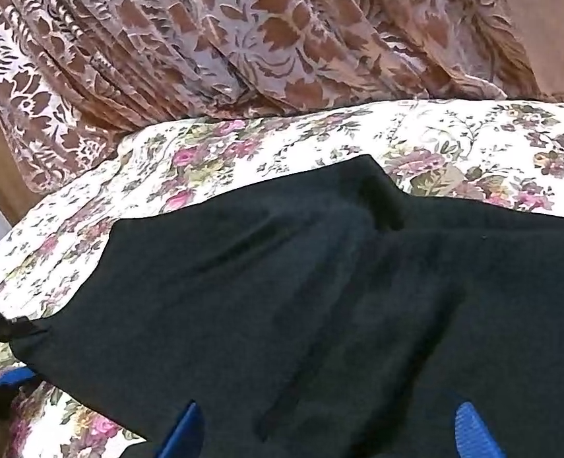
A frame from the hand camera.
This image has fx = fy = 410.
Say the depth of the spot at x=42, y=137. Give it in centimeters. Around 81.9 centimeters
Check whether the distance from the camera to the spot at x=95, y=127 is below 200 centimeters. Yep
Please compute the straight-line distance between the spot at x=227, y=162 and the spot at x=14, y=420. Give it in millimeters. Around 402 millimeters
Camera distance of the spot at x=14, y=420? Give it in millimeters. Around 281 millimeters
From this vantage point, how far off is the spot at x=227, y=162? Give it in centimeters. Around 54.0 centimeters
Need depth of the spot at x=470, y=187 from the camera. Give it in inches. Around 11.9 inches
